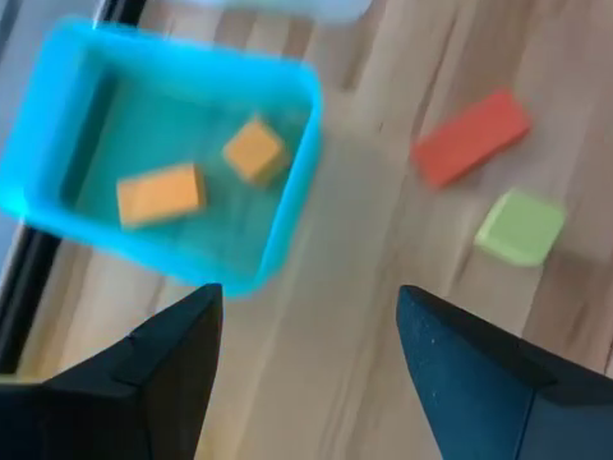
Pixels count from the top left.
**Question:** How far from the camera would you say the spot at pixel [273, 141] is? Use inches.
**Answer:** 9.9 inches.

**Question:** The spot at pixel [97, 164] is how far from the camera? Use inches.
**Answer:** 12.1 inches.

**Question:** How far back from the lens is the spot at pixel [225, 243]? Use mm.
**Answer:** 281 millimetres.

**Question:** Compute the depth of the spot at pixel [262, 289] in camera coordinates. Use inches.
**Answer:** 10.7 inches.

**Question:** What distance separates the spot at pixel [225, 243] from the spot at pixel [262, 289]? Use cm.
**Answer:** 4.1 centimetres.

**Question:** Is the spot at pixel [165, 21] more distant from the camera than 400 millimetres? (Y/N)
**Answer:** N.

